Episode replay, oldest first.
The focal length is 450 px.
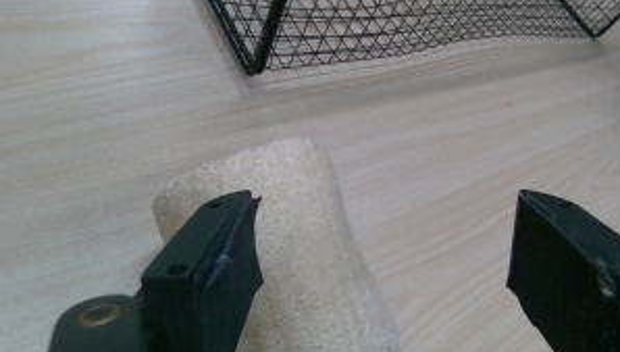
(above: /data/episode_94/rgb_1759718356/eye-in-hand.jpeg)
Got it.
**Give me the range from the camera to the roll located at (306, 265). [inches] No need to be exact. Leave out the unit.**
5

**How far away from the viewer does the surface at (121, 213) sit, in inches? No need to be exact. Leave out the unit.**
7

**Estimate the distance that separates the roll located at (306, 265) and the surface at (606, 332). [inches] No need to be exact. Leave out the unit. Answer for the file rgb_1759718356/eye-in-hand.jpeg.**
3

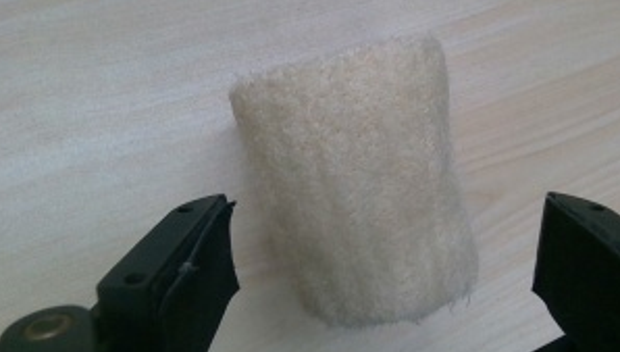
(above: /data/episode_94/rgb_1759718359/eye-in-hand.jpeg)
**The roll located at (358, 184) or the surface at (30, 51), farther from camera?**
surface at (30, 51)

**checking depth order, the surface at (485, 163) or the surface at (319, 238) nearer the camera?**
surface at (319, 238)

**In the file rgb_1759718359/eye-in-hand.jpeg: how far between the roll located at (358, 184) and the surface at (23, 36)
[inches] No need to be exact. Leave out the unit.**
5

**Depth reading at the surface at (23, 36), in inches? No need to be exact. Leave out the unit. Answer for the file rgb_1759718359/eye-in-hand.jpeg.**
6

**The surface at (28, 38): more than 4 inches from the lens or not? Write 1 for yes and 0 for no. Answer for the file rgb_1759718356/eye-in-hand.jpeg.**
1

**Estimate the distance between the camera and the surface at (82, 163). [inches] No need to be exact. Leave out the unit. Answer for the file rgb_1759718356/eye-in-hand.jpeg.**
8

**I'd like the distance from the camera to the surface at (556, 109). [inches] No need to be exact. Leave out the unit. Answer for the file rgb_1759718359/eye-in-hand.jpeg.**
8

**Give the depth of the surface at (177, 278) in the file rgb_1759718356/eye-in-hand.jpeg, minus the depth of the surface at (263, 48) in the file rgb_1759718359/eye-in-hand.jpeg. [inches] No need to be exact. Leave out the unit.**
-4

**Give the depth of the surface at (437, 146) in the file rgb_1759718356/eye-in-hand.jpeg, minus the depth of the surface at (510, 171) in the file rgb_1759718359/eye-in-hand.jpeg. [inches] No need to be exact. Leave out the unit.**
3

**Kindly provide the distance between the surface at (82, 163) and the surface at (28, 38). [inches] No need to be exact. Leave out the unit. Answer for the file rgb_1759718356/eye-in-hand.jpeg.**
3

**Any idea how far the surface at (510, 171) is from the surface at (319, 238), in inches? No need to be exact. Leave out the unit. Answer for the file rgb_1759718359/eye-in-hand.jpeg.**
4

